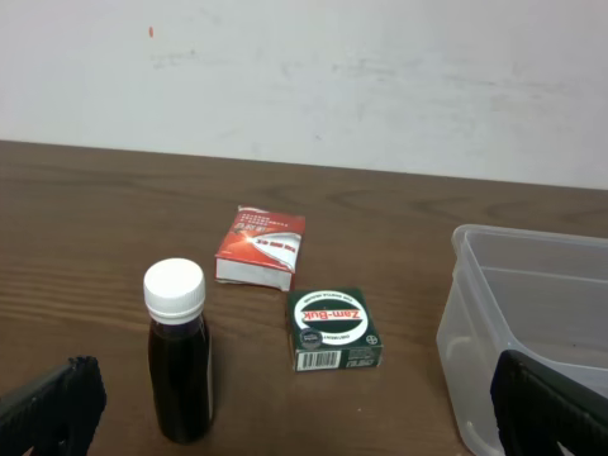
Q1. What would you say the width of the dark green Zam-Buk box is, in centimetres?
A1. 6.2 cm, roughly.

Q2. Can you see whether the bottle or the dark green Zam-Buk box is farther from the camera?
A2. That's the dark green Zam-Buk box.

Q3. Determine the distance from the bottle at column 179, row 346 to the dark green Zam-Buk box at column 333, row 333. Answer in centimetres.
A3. approx 12.5 cm

